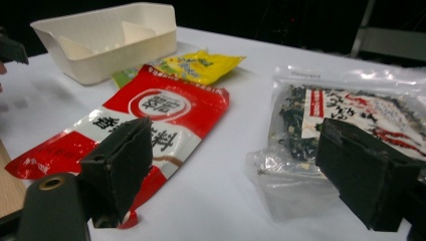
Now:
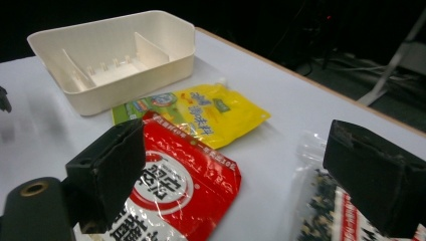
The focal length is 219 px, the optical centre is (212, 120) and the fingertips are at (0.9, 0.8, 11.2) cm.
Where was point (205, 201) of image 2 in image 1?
[202, 111]
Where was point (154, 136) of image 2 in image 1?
[151, 81]
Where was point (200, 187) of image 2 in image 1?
[196, 104]
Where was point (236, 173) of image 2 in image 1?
[225, 94]
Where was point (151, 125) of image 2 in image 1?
[148, 75]
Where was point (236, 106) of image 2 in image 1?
[218, 61]
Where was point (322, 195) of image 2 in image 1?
[295, 95]
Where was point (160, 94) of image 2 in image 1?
[152, 61]
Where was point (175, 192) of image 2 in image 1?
[176, 108]
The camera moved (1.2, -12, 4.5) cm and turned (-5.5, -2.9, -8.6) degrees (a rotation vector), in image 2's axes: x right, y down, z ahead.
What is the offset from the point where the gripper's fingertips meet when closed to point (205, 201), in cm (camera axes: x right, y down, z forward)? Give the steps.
Match in image 1: (202, 111)
Lens distortion: small
Corrected for the turn = (202, 111) rotated by (5.5, 2.9, 8.6) degrees = (216, 89)
Parallax in y = 89 − 201 = -112 px
Pixels from centre = 89 − 120 = -31 px
Depth = (focal length × move down − pixels from centre × move ahead) ÷ parallax = (219 × (-12) − (-31) × 4.5) ÷ (-112) = (-2628 − (-139.5)) ÷ (-112) = -2488.5 ÷ (-112) = 22.2 cm
Right of the camera = (x − centre x) × depth ÷ focal length = (205 − 212) × 22.2 ÷ 219 = -0.7 cm
Down from the camera = (y − centre y) × depth ÷ focal length = (201 − 120) × 22.2 ÷ 219 = 8.2 cm
From the fingertips = (right, down, depth) − fingertips = (-0.7, 8.2, 22.2) − (0.9, 0.8, 11.2) = (-1.6, 7.4, 11.0) cm
Is that point where the fingertips would close? no
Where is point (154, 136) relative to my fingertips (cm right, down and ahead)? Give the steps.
Match in image 1: (151, 81)
Lens distortion: small
Corrected for the turn = (151, 81) rotated by (5.5, 2.9, 8.6) degrees = (170, 52)
Parallax in y = 52 − 136 = -84 px
Pixels from centre = 52 − 120 = -68 px
Depth = (focal length × move down − pixels from centre × move ahead) ÷ parallax = (219 × (-12) − (-68) × 4.5) ÷ (-84) = (-2628 − (-306)) ÷ (-84) = -2322 ÷ (-84) = 27.6 cm
Right of the camera = (x − centre x) × depth ÷ focal length = (154 − 212) × 27.6 ÷ 219 = -7.3 cm
Down from the camera = (y − centre y) × depth ÷ focal length = (136 − 120) × 27.6 ÷ 219 = 2.0 cm
From the fingertips = (right, down, depth) − fingertips = (-7.3, 2.0, 27.6) − (0.9, 0.8, 11.2) = (-8.2, 1.2, 16.4) cm
Is that point where the fingertips would close? no
